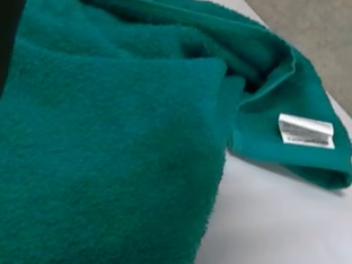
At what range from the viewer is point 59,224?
20.2 cm

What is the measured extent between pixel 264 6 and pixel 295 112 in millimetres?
374

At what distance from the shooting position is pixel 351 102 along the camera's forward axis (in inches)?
22.94

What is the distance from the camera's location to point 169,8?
357mm

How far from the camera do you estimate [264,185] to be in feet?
1.066

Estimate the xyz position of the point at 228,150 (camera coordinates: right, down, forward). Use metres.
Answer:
(0.039, 0.013, 0.331)

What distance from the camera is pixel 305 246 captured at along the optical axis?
11.75 inches

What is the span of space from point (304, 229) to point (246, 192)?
5.0 cm

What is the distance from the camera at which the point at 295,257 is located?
28.5 cm

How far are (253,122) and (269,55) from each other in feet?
0.224

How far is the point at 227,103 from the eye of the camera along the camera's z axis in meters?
0.358

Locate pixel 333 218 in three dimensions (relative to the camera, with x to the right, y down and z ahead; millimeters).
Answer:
(124, 68, 346)

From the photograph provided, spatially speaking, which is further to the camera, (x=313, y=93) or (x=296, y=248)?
(x=313, y=93)

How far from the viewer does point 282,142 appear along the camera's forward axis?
0.348 metres

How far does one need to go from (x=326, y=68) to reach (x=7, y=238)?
1.729ft
